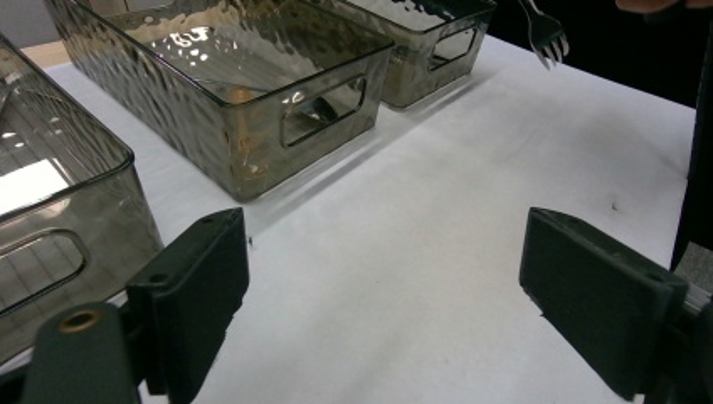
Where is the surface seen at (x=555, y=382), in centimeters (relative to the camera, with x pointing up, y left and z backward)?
(-9.4, -10.4, -18.9)

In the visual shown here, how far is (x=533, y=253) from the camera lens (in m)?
0.09

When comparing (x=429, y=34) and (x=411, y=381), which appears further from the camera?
(x=429, y=34)

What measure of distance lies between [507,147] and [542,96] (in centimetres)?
13.1

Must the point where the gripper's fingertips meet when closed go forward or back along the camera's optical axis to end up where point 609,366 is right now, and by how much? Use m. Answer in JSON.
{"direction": "back", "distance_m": 0.042}

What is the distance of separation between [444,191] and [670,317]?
22.4cm

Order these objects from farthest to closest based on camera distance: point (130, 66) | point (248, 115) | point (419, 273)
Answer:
point (130, 66) > point (419, 273) > point (248, 115)

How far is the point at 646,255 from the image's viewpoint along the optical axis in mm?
262

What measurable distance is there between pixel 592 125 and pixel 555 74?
0.372 feet

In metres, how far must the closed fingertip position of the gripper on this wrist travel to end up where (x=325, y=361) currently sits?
0.10

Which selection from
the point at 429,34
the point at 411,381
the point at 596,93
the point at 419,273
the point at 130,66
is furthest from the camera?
the point at 596,93

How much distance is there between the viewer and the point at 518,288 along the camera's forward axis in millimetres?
227

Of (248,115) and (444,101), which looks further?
(444,101)

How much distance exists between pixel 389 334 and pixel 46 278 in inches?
7.08

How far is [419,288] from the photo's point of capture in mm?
219

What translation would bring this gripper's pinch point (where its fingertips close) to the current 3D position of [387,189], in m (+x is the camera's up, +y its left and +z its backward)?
(0.018, -0.014, -0.163)

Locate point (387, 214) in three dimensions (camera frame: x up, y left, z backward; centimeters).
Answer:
(-0.8, -2.2, -25.8)

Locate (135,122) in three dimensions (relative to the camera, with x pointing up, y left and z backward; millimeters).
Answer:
(65, 178, -293)

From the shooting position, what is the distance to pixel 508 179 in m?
0.30

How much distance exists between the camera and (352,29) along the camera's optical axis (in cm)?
29.8

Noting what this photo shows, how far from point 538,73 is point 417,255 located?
0.35 meters

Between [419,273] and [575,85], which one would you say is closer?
[419,273]

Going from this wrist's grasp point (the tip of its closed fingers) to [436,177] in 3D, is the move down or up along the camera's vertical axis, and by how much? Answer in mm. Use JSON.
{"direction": "up", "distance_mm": 28}

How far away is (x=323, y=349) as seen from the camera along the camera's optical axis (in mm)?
186

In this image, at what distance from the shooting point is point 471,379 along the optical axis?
0.607 ft

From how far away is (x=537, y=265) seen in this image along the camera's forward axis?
0.09 meters

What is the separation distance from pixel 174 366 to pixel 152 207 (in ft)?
0.65
